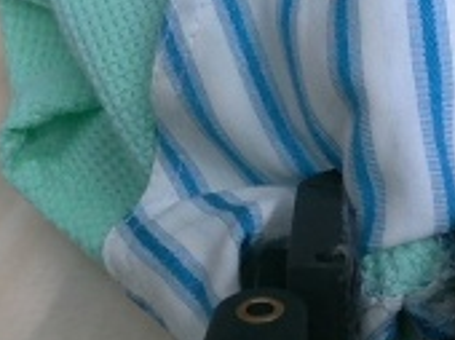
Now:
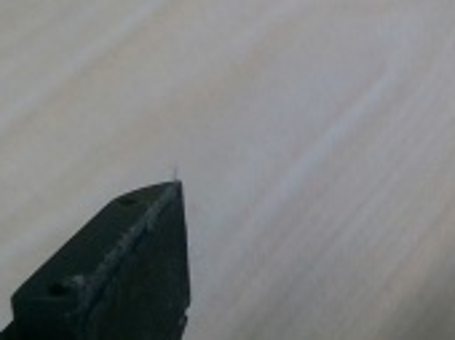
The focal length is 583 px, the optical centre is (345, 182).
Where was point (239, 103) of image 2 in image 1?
out of view
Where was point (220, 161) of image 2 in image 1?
out of view
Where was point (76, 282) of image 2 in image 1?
on the gripper
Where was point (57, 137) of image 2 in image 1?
out of view
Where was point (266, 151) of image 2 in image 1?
out of view
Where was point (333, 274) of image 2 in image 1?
out of view
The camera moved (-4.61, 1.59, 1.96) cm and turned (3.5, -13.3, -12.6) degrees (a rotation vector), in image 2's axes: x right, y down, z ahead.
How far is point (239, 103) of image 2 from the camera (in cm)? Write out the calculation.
Match in image 1: out of view, so can't triangulate
Estimated depth ≈ 14.8 cm
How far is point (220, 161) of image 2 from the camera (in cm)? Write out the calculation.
Match in image 1: out of view, so can't triangulate
Estimated depth ≈ 14.1 cm
